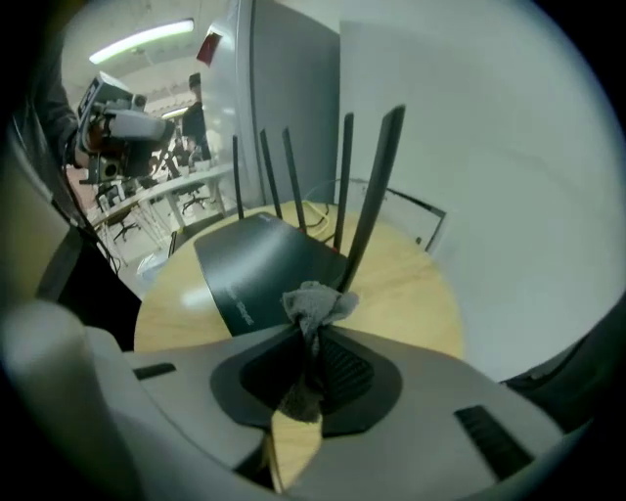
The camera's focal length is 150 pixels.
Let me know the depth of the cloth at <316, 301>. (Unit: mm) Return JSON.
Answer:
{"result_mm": 104}
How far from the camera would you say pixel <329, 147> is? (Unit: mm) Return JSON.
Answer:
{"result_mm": 636}
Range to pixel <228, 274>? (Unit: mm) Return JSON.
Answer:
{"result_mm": 183}
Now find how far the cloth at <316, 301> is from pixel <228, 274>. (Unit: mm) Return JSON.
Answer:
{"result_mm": 141}
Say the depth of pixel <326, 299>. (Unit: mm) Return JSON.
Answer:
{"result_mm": 105}
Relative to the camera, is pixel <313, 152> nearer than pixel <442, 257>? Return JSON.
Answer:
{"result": false}
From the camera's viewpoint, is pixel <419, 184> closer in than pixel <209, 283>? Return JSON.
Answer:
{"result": false}
